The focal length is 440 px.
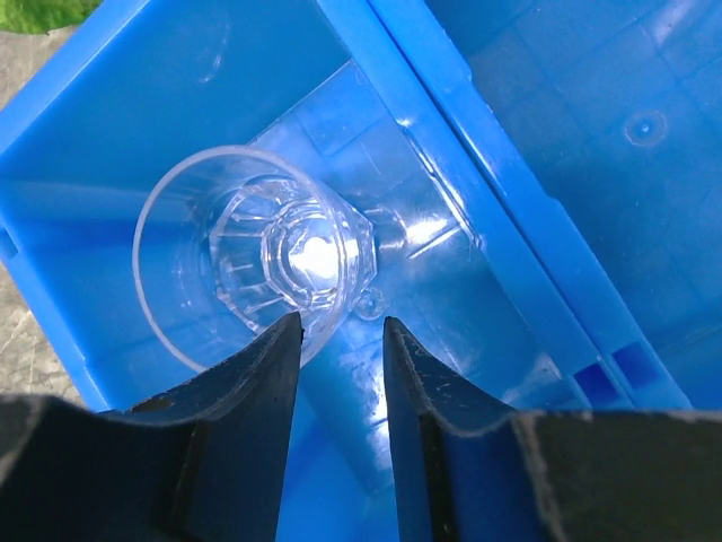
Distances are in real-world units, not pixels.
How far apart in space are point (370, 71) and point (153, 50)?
0.08 m

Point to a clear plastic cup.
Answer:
(255,255)

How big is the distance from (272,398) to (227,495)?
0.108 ft

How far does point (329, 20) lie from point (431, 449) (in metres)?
0.11

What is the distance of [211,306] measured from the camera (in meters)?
0.20

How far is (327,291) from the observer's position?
0.771 ft

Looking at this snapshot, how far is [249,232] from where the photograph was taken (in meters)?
0.22

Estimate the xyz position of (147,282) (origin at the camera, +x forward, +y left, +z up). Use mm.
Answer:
(173, 83, -4)

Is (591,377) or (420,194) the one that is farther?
(420,194)

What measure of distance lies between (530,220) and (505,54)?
13.5cm

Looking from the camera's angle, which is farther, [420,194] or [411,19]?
[420,194]

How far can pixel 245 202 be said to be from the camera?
0.20 metres

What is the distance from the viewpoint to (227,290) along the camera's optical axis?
0.21 m

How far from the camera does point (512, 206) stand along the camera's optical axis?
11.1 cm

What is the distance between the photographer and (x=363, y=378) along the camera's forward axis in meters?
0.24

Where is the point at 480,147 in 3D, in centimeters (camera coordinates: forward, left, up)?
(11.2, -3.1, 3.2)

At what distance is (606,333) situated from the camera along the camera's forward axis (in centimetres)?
10.8

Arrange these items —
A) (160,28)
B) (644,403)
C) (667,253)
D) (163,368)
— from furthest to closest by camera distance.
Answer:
(667,253) > (163,368) > (160,28) > (644,403)
